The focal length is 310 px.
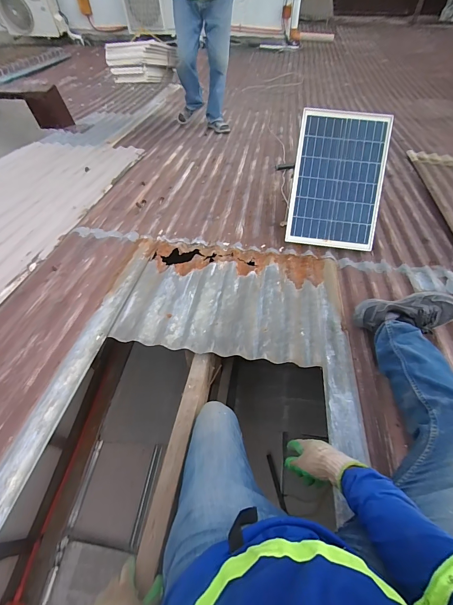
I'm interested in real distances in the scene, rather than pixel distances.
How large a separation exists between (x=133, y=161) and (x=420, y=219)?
67.52 inches

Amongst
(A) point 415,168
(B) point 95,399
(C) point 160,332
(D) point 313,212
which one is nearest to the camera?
(C) point 160,332

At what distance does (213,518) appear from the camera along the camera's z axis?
0.53 meters

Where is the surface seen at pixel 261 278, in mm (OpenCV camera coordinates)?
(133, -91, 1169)

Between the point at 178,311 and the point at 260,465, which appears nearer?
the point at 178,311

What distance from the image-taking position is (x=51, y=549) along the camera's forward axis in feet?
4.76

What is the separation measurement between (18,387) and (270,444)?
129.4cm

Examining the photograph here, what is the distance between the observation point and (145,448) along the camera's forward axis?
1749 mm

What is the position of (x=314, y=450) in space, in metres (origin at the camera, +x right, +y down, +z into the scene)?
(0.174, 0.291, 0.610)

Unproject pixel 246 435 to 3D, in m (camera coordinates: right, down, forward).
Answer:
(0.112, 0.725, 1.691)

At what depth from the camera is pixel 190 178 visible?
1.84m

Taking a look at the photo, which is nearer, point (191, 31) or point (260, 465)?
point (260, 465)

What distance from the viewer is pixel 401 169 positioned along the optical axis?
1.99 meters

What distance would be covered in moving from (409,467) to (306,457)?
176mm

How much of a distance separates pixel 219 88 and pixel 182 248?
69.45 inches

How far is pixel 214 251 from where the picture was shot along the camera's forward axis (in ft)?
4.26

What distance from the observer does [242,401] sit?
1.75 meters

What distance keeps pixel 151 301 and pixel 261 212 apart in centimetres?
79.9

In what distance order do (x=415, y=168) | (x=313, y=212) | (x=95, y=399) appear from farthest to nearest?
(x=415, y=168) → (x=95, y=399) → (x=313, y=212)

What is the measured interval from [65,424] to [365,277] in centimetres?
162.8

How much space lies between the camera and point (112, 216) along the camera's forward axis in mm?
1493

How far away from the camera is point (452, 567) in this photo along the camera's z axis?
343 mm

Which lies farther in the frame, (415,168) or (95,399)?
(415,168)
